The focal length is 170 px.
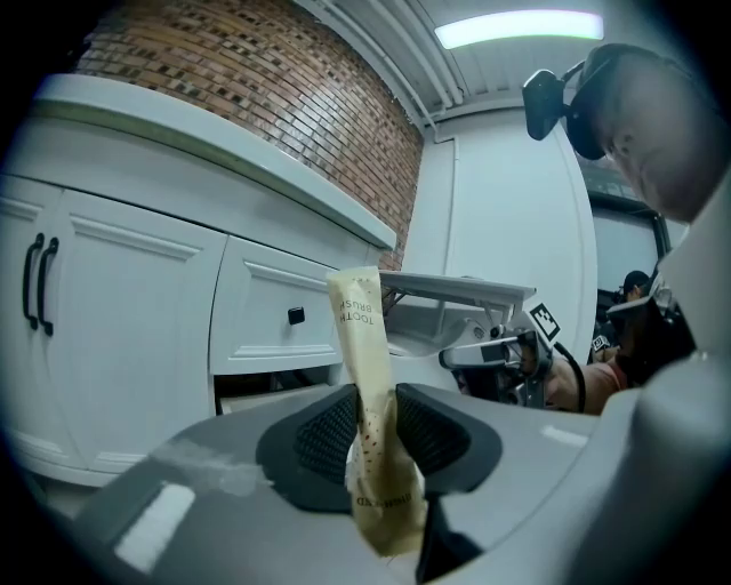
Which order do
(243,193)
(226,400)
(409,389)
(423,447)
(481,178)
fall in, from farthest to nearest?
(481,178) → (226,400) → (243,193) → (409,389) → (423,447)

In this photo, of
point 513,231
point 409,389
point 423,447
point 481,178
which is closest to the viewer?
point 423,447

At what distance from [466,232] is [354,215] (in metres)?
1.11

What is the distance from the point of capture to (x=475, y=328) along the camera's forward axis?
63.0cm

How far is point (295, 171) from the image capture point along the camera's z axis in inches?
9.20

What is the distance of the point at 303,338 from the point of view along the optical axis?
1.105ft

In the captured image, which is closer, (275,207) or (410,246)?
(275,207)

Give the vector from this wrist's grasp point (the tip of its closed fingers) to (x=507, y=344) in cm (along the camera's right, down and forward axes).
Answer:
(17.6, 1.3, 7.7)

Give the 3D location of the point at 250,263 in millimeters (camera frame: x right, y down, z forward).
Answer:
(-187, -50, 242)

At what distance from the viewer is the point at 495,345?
189mm

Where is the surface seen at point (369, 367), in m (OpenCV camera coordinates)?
(0.001, 0.048, 0.107)

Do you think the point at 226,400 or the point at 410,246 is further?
the point at 410,246

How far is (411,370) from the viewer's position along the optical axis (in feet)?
2.10

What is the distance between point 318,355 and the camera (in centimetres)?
36.6

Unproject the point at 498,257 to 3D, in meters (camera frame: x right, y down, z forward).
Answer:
(0.857, -0.243, 0.965)

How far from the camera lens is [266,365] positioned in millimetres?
281

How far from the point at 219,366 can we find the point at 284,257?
0.22m

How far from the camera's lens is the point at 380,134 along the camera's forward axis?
39.35 inches

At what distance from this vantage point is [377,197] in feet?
3.49

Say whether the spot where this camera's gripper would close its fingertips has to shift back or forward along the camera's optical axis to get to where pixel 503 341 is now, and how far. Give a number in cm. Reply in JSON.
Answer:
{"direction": "forward", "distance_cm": 7.9}

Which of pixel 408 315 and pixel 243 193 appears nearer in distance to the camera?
pixel 243 193

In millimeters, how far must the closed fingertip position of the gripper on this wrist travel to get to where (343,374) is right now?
368

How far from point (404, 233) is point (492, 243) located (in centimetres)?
67.2

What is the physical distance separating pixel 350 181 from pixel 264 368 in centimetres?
100.6

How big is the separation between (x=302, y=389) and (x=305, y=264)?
0.32 m

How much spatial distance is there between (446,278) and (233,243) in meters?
0.60

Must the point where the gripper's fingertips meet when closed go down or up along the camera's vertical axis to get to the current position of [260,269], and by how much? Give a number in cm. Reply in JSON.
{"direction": "up", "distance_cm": 9.5}
